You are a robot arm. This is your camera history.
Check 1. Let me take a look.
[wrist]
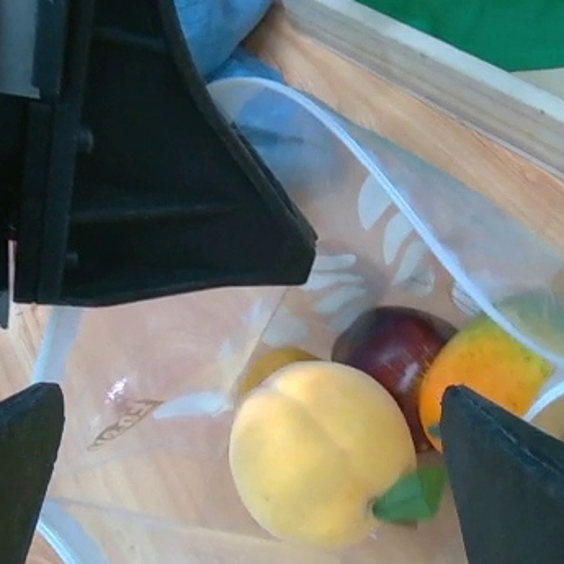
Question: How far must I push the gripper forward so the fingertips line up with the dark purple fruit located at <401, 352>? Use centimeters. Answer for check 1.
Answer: Something like 9.6 centimetres.

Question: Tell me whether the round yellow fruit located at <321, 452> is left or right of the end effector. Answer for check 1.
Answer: Right, no doubt.

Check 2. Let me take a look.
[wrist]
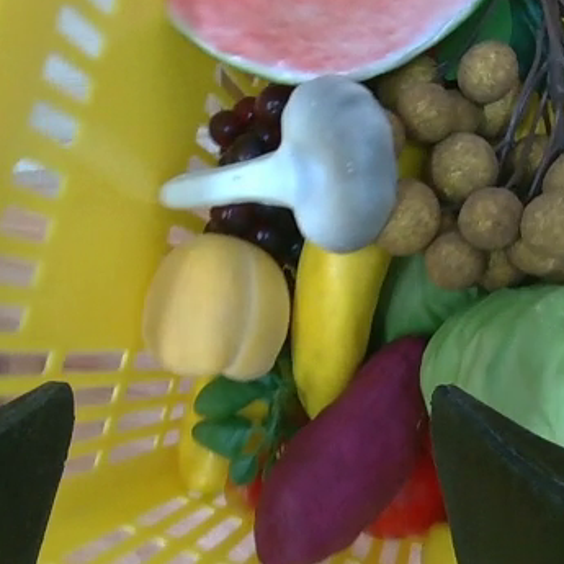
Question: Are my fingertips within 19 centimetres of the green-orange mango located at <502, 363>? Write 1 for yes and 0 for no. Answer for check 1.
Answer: 1

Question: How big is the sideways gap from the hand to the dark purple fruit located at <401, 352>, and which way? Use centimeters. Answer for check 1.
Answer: Close to 6.4 centimetres right.

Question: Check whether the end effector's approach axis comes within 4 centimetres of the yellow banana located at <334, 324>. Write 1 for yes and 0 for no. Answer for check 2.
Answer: 0

